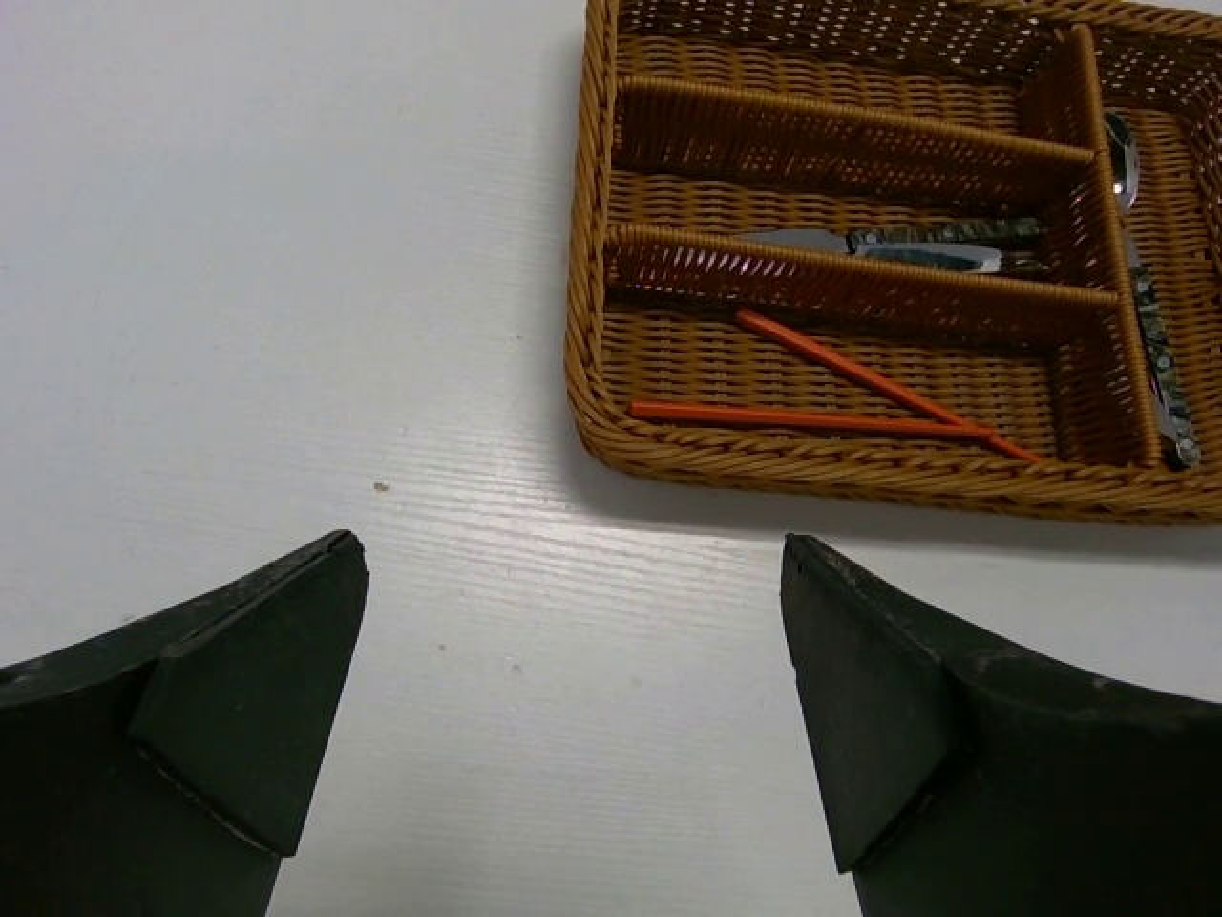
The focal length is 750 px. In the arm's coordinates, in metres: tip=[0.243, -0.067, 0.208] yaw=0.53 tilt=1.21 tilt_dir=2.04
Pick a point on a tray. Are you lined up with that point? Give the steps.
Tray: pixel (842, 115)
Spot straight below the gripper: (518, 643)
Error right in the image ≈ 0.149 m
Error up in the image ≈ 0.253 m
Image right, in the arm's axes = (cos(yaw), sin(yaw)) = (cos(0.53), sin(0.53)) = (0.863, 0.506)
Image up, in the arm's axes = (-sin(yaw), cos(yaw)) = (-0.506, 0.863)
Move = error right × image right + error up × image up = 0.149 × (0.863, 0.506) + 0.253 × (-0.506, 0.863) = (0.001, 0.294) m
New position = tip + move = (0.243, -0.067) + (0.001, 0.294) = (0.244, 0.227) m
Distance to move = √(0.001² + 0.294²) = 0.294 m
Lined up (within 0.02 m)? 0.294 ≥ 0.02, so no
